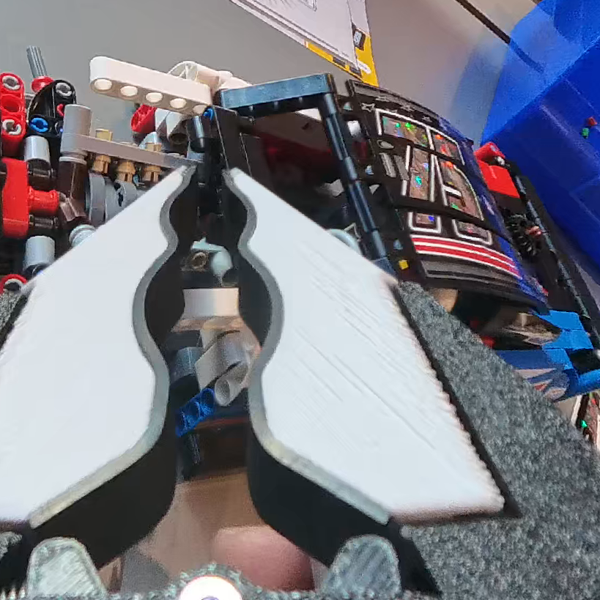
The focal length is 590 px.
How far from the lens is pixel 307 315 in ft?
0.305

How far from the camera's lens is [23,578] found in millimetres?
61

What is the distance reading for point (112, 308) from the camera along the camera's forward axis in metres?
0.089

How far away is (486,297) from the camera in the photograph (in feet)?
0.661

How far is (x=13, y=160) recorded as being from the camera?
0.146 metres

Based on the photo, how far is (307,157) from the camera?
18.5 centimetres
